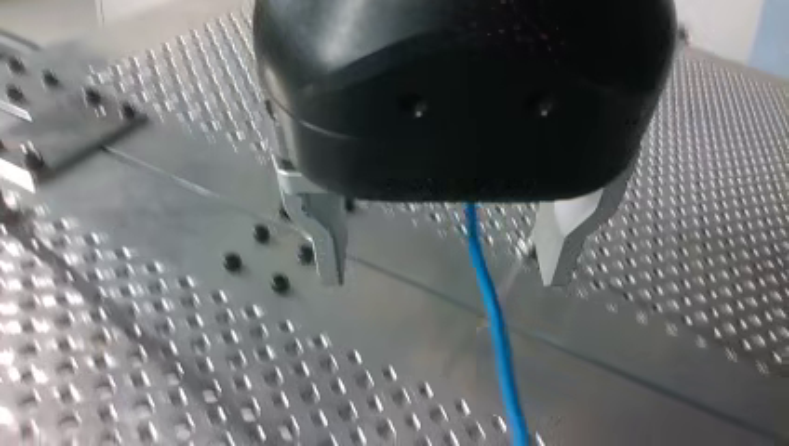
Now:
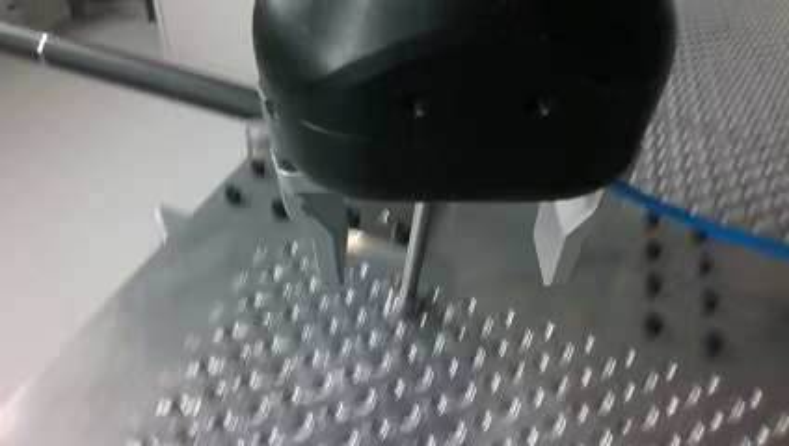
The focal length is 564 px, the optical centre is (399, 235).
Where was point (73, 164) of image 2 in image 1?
out of view
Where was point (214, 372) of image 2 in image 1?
out of view
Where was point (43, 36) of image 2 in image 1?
out of view
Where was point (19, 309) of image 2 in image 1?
out of view
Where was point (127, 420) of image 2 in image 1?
out of view
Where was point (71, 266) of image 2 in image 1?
out of view
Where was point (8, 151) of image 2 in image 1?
out of view
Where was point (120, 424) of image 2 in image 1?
out of view
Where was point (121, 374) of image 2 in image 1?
out of view
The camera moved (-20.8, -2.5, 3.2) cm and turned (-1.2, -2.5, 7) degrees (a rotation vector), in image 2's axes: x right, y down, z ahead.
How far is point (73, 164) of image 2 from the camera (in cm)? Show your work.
Same point in image 1: out of view, so can't triangulate
Depth by eye ≈ 140.9 cm
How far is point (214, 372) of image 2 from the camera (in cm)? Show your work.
Same point in image 1: out of view, so can't triangulate
Depth by eye ≈ 24.8 cm
